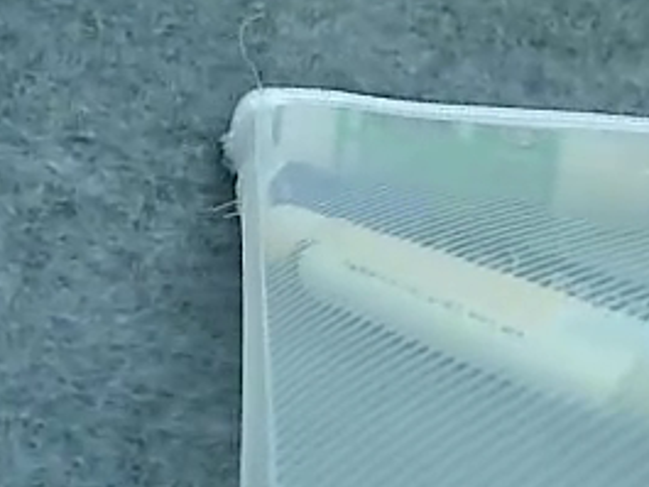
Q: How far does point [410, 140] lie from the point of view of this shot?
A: ~25.4 centimeters
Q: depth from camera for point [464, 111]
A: ~26.0 centimeters
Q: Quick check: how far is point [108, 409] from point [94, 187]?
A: ~5.3 centimeters
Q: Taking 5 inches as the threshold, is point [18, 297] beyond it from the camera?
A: yes
